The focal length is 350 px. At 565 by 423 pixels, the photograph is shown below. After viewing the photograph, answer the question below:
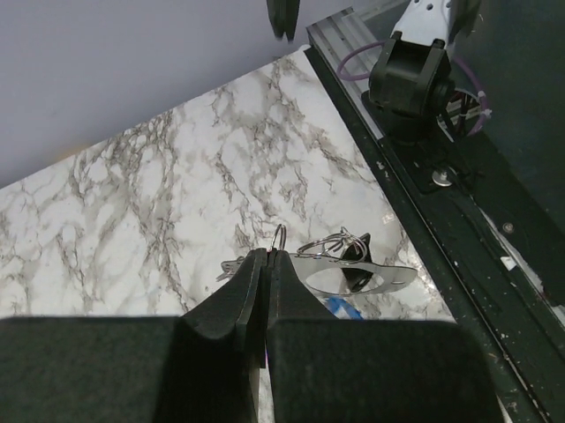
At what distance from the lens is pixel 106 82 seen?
61.1 centimetres

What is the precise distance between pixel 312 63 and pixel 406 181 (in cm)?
29.3

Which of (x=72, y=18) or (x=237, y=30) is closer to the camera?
(x=72, y=18)

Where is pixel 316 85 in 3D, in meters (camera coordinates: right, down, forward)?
(0.053, -0.223, 0.587)

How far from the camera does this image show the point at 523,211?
408 mm

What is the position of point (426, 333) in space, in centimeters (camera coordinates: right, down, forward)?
(1.3, 1.1, 3.3)

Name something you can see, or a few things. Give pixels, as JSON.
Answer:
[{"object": "small silvery wire ring", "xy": [282, 233]}]

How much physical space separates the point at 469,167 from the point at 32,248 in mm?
703

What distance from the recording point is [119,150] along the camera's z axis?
64.4 centimetres

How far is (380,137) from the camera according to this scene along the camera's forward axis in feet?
1.668

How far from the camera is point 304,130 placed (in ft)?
1.805

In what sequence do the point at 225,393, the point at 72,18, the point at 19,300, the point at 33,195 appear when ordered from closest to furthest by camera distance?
the point at 225,393 → the point at 72,18 → the point at 19,300 → the point at 33,195

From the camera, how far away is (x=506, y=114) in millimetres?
466

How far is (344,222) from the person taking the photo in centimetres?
46.4

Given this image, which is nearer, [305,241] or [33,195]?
[305,241]

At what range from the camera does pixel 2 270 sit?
59.0 cm

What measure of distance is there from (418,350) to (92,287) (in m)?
0.589

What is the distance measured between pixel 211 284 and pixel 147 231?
0.494 feet
